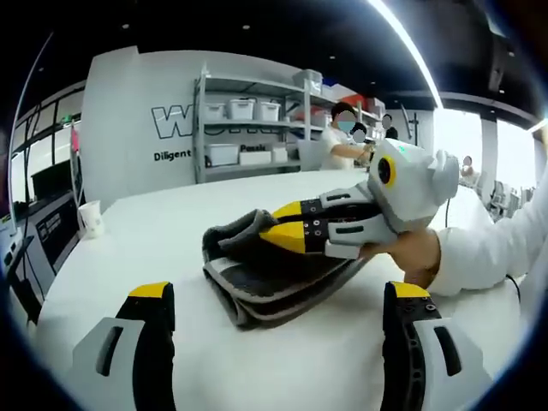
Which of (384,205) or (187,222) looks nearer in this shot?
(384,205)

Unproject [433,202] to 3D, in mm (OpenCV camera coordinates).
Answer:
(132, -2, 111)

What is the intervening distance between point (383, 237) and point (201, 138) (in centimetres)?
197.6

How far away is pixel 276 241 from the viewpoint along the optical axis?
0.170 m

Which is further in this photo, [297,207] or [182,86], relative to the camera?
[182,86]

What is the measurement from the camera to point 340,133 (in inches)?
63.13

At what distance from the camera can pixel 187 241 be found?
324mm

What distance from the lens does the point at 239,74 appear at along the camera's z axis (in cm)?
229.6

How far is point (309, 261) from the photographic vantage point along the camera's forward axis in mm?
199

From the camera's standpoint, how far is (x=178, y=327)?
0.456 feet

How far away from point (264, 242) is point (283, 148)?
2.639 m

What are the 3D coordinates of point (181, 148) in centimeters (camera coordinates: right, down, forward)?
(-131.5, -77.8, 216.5)

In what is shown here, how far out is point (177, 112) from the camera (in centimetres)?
197.9

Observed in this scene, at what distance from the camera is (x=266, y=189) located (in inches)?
29.33

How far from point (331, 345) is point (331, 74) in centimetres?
445.4

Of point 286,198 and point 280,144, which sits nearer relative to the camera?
point 286,198

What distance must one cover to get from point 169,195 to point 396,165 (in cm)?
79.1

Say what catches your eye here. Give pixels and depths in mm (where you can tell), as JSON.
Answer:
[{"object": "white sleeve", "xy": [479, 257]}, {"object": "folded dark grey towel", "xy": [257, 287], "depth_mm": 162}, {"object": "white table", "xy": [163, 231], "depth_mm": 355}, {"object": "paper cup", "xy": [90, 218]}]
